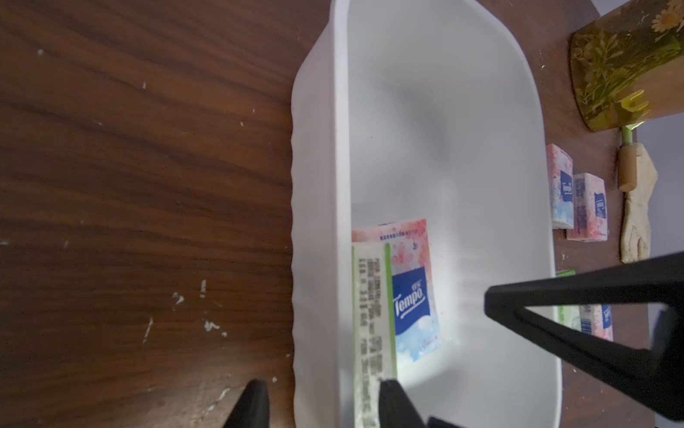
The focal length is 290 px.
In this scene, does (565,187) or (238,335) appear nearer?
(238,335)

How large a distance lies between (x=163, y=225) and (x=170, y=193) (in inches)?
0.53

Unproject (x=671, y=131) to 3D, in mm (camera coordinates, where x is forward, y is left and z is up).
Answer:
(610, -655, 156)

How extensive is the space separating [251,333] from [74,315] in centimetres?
7.0

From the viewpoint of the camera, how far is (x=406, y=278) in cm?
16.3

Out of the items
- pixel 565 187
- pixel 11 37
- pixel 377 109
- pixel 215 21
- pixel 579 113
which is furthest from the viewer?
pixel 579 113

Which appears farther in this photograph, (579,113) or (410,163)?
(579,113)

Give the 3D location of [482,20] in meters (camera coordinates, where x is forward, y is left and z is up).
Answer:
(0.163, -0.076, 0.098)

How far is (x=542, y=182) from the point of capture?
19.5cm

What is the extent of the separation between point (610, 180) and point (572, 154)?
0.496 ft

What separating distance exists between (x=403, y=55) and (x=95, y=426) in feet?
0.745

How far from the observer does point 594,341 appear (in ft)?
0.436

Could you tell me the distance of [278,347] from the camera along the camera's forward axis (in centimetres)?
14.8

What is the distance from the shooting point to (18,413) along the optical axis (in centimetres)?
9.3

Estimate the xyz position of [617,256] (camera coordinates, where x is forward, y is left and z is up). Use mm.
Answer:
(477, -435, -62)

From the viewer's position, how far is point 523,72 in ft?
0.624

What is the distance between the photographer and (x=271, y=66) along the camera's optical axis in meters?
0.158

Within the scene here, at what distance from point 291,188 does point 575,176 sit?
1.184ft

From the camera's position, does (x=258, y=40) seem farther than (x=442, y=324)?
No

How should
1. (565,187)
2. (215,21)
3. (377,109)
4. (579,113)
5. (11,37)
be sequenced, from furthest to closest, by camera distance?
(579,113) > (565,187) > (377,109) > (215,21) > (11,37)

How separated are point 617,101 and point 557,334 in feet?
1.324

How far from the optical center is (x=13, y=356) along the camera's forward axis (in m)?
0.093

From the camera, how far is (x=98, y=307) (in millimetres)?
108
